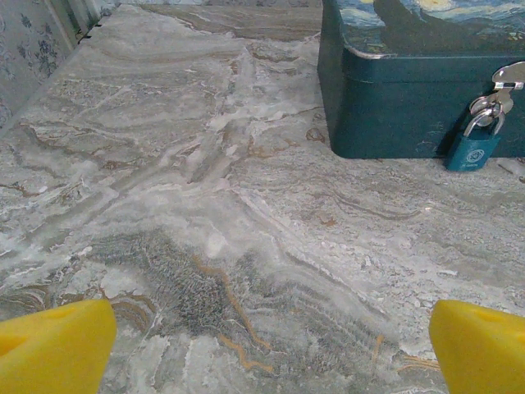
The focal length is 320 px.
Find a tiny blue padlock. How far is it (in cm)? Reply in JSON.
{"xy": [471, 151], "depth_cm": 19.1}
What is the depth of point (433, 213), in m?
0.186
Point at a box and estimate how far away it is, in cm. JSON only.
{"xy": [404, 67], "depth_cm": 15.8}
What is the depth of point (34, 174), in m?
0.211
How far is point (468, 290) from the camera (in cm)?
15.8
